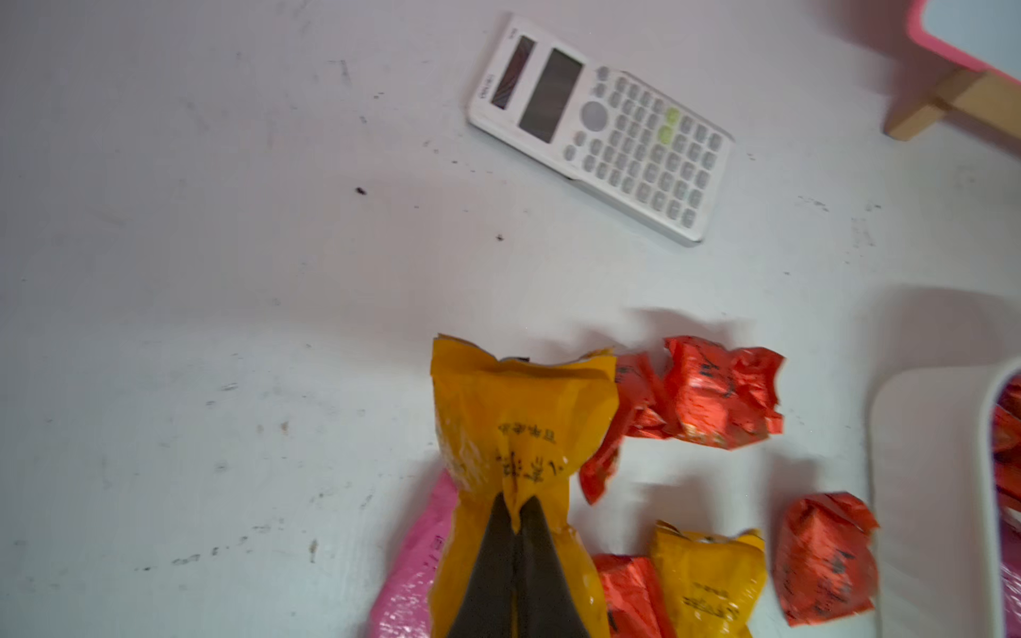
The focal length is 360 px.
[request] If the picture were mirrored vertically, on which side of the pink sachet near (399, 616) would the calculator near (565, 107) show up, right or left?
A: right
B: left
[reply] A: right
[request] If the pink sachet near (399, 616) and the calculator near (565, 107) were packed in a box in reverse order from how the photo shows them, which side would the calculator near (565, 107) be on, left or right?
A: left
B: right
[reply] A: left
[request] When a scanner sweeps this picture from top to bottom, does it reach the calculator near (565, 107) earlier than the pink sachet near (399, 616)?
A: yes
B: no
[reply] A: yes
